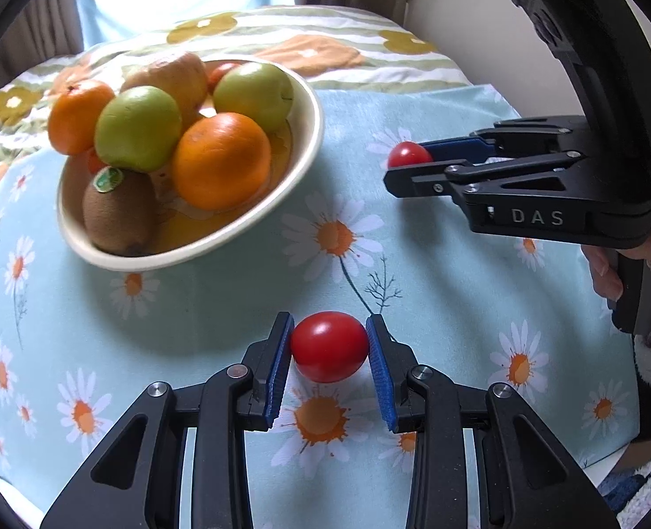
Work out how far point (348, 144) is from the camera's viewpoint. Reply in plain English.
Point (348, 144) appears at a camera distance of 19.2 centimeters.
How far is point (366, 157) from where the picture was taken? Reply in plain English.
Seen from the camera, point (366, 157) lies at a depth of 18.8 centimeters.
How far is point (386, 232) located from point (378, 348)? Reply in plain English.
The distance of point (386, 232) from point (378, 348) is about 9.2 centimeters.
